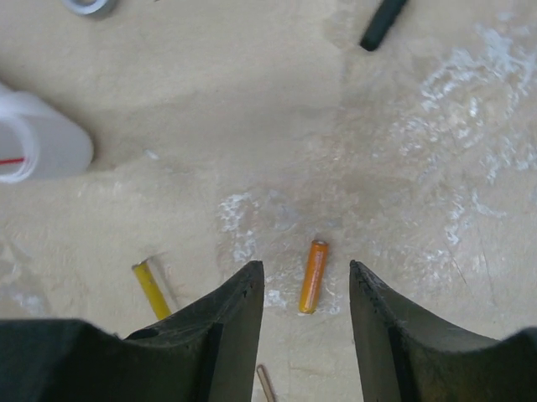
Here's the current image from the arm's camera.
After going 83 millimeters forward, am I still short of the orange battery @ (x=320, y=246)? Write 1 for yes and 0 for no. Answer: 0
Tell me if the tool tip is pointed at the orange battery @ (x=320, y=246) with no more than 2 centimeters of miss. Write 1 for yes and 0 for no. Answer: 0
